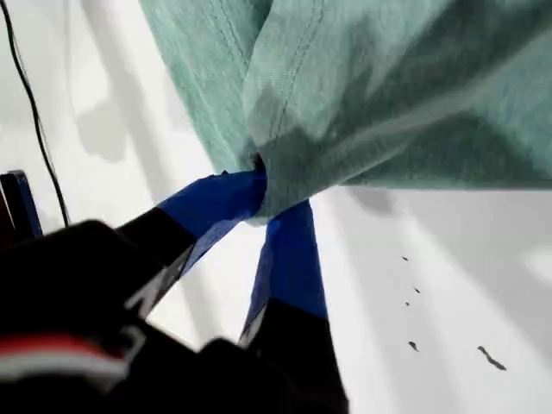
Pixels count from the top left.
Tell me the distance from the viewpoint to the spot at pixel (456, 351). Answer: 174 mm
Find which of the spot at pixel (449, 243) and the spot at pixel (402, 336) lies farther from the camera. Answer: the spot at pixel (402, 336)
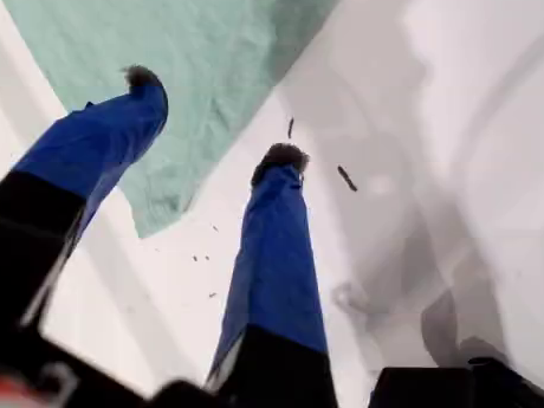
Tell me the distance from the viewpoint to the spot at pixel (399, 341). Answer: 318 mm
Find which of the spot at pixel (147, 225) and the spot at pixel (395, 96) lies farther from the camera. Answer: the spot at pixel (147, 225)
